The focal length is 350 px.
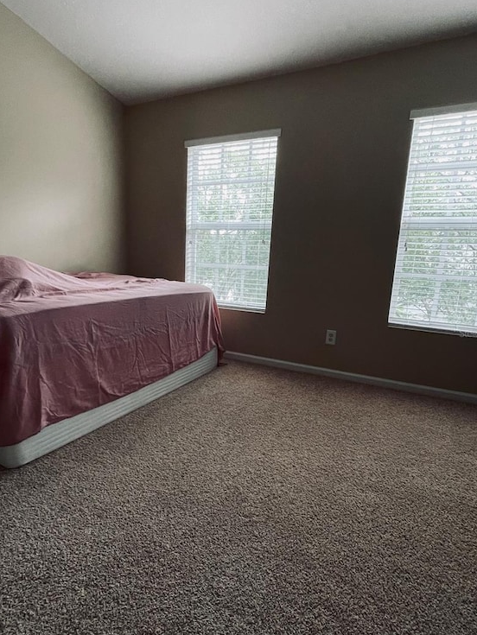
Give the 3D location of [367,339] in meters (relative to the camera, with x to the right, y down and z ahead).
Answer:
(0.98, 0.18, 2.72)

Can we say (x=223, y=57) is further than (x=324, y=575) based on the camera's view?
Yes

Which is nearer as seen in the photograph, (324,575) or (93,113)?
(324,575)

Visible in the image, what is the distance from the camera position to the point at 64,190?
2.96 meters

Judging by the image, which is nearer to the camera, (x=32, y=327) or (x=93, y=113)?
(x=32, y=327)

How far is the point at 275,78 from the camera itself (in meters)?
2.83

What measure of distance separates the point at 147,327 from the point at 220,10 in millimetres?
2019

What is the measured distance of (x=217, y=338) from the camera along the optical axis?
9.72 feet

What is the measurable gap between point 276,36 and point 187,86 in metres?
0.92

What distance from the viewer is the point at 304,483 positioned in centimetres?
147

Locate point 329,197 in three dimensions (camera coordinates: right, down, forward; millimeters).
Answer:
(681, -898, 2735)

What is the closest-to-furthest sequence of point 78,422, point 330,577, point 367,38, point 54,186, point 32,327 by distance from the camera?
1. point 330,577
2. point 32,327
3. point 78,422
4. point 367,38
5. point 54,186

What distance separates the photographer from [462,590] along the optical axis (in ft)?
3.32

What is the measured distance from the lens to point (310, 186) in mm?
2790

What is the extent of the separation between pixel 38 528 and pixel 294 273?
2.35 m

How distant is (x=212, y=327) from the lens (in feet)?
9.46

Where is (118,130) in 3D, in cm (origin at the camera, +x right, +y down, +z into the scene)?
(-115, -178, 342)

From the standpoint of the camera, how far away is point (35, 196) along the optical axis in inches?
108

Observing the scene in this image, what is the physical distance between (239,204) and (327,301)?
3.63 feet

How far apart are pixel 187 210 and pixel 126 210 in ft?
2.40

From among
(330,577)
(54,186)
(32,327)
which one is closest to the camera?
(330,577)

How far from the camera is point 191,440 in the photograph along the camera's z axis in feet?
5.84

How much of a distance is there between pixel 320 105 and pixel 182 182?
1.29 metres
